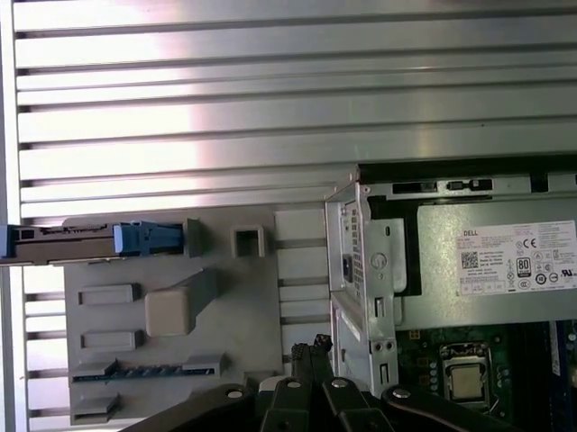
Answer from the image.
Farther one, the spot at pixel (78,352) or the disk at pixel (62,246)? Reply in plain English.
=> That would be the spot at pixel (78,352).
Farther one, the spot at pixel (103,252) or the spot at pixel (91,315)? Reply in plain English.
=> That would be the spot at pixel (91,315).
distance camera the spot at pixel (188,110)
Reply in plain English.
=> The camera is 37.6 centimeters from the spot at pixel (188,110).
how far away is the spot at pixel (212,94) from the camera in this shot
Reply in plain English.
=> 37.7 centimeters or so.
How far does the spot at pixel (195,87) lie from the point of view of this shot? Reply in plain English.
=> The depth is 37.7 centimeters.
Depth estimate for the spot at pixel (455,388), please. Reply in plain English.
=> Its depth is about 35.0 centimeters.
